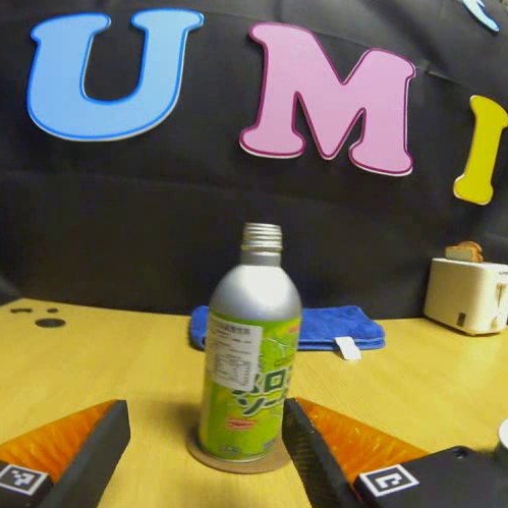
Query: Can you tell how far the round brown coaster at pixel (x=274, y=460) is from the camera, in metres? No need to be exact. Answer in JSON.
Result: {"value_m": 0.20}
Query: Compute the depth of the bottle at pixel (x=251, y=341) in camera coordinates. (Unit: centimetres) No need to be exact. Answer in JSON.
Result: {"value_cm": 19}
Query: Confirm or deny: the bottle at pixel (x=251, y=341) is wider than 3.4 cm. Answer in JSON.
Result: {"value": true}
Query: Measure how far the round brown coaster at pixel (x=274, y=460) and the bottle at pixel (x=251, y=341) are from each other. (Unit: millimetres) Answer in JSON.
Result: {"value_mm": 124}
